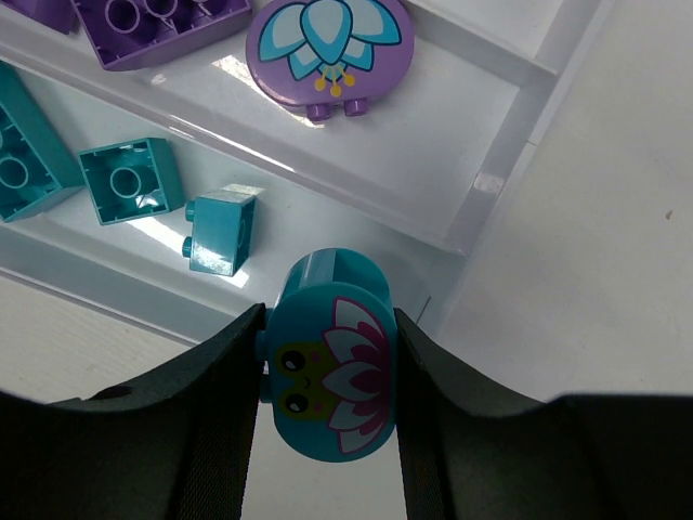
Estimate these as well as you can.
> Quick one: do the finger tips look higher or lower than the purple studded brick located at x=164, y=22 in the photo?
lower
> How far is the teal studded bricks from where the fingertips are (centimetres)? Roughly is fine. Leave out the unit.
11
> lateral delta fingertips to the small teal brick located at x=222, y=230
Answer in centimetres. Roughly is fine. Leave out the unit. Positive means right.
-4
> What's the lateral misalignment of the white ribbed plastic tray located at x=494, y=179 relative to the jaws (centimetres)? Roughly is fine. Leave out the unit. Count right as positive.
+7
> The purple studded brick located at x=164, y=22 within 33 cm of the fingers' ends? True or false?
true
